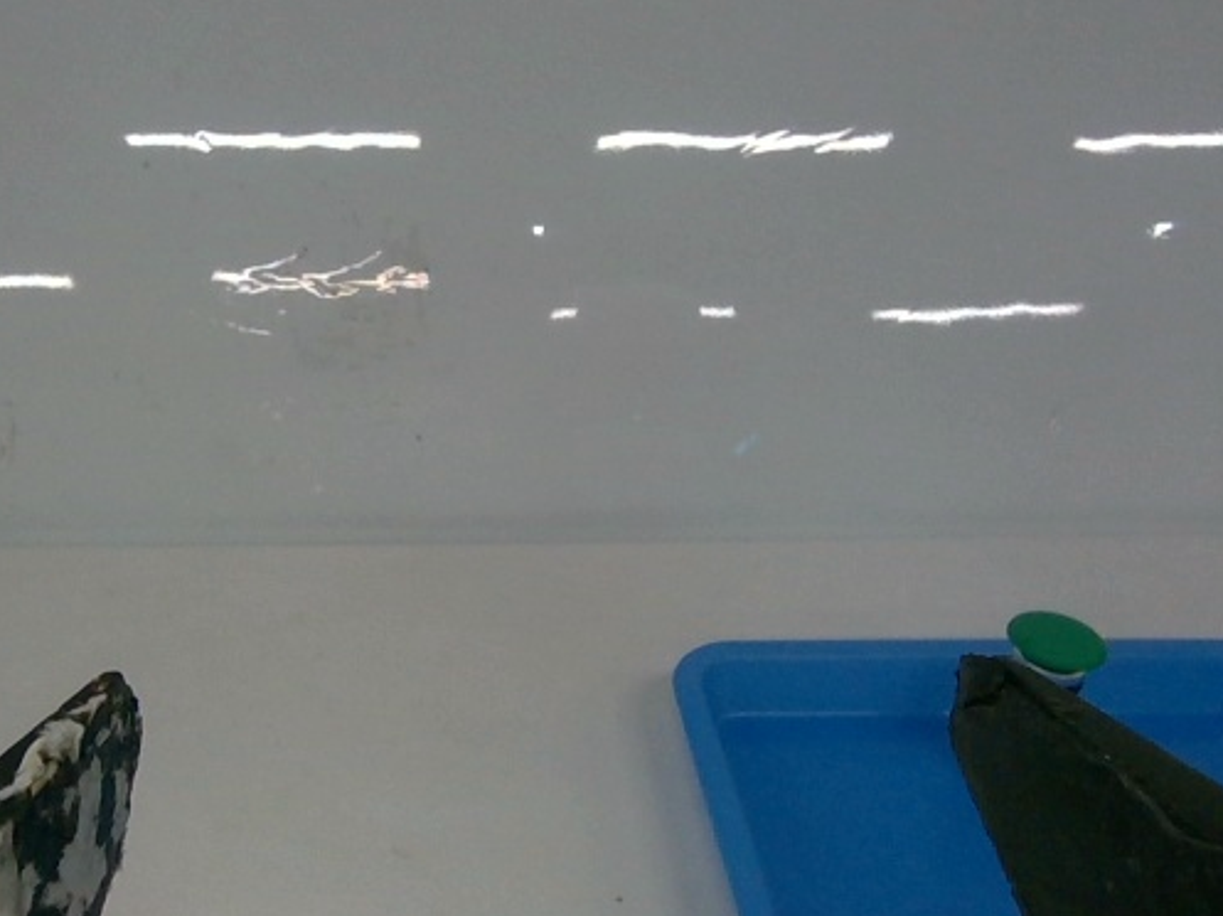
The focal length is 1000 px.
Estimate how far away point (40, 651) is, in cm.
54.3
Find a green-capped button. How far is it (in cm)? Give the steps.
Location: (1054, 641)
Opposite edges: (1012, 642), (1103, 642)
Span in the image = 1103 - 1012 = 91 px
Actual span ≈ 3.8 cm
Depth = focal length · actual span / span in the image = 1000 · 3.8 / 91 = 41.8 cm
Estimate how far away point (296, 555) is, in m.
0.622
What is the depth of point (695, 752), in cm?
43.2
